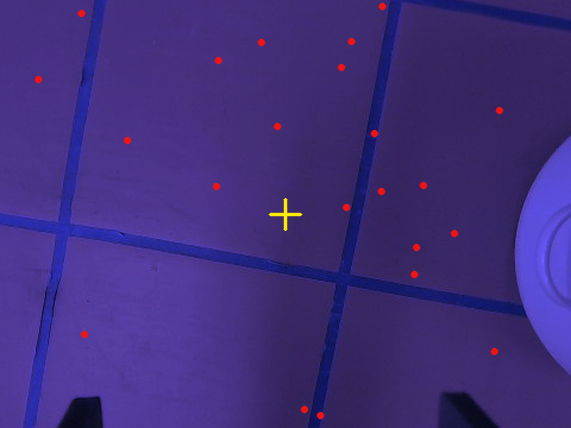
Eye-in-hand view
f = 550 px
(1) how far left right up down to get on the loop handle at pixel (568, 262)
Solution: Right by 20.3 cm, up by 0.5 cm
